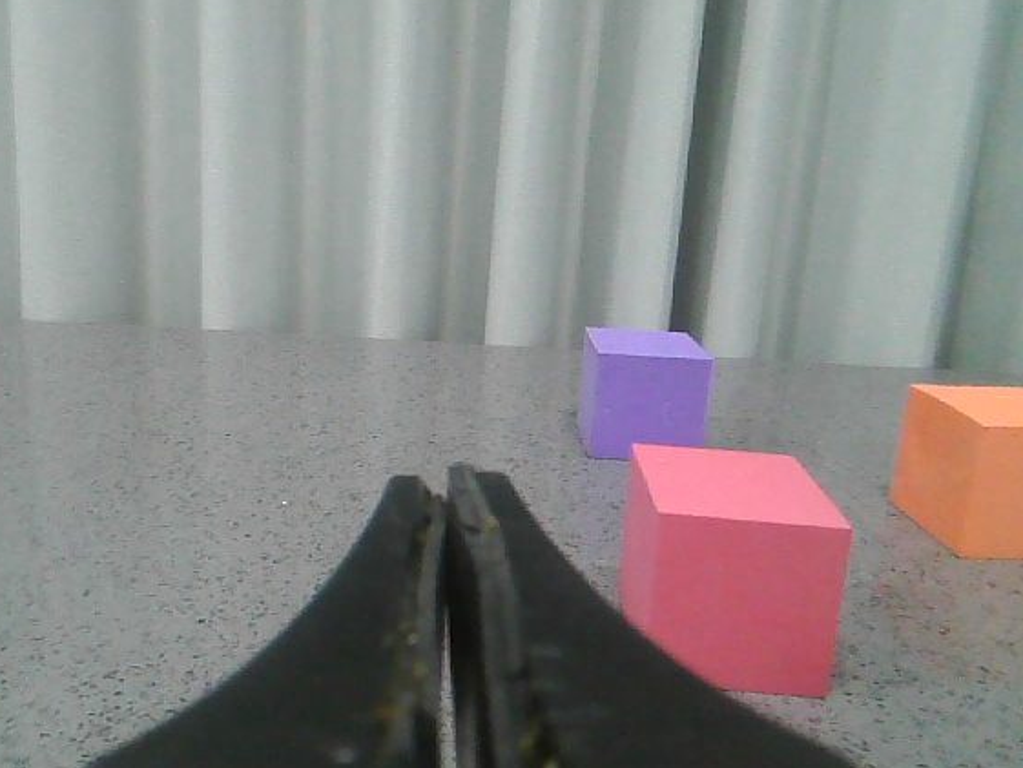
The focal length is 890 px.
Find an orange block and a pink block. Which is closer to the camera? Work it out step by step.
Orange block: at (958, 480), depth ≈ 39.9 cm
Pink block: at (735, 539), depth ≈ 28.4 cm
Compare the depths: 28.4 < 39.9
Closer to the camera: pink block
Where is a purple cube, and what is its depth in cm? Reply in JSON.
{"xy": [646, 380], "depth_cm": 47.8}
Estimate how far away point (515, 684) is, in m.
0.074
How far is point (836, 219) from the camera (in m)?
0.715
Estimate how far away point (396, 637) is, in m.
0.077
